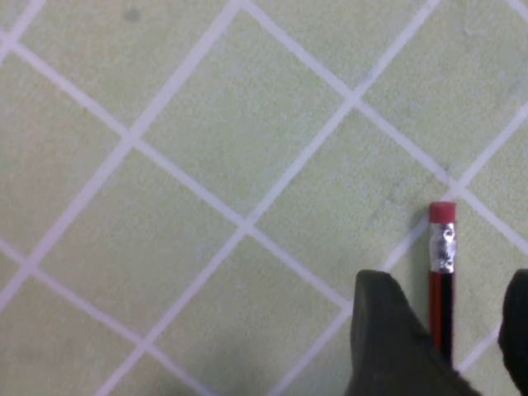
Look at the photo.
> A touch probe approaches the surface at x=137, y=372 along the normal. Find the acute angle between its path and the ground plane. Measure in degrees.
90 deg
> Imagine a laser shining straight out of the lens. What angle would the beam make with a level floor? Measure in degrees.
80 deg
